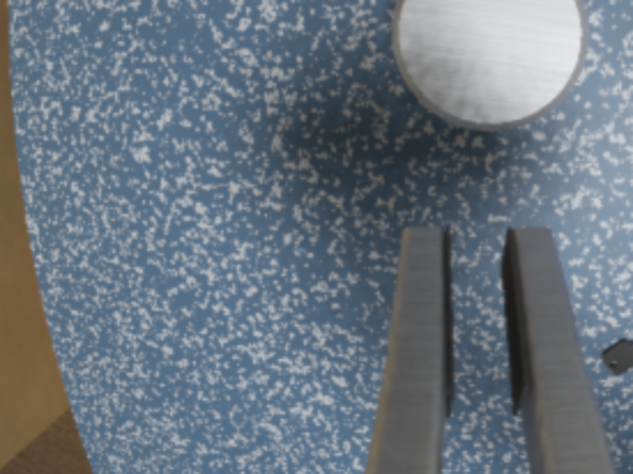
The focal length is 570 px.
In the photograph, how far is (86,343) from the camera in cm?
41.2

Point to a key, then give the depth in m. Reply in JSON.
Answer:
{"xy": [631, 348], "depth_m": 0.271}

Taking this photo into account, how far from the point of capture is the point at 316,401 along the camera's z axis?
354 millimetres

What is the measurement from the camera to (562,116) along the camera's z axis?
247 mm

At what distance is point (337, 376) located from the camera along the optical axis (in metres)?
0.342

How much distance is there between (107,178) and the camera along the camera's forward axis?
0.350 metres

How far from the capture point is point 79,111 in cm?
34.1

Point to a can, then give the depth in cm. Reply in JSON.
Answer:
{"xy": [491, 33], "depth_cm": 21.4}

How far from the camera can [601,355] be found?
11.06 inches

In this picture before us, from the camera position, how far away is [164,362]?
388 mm
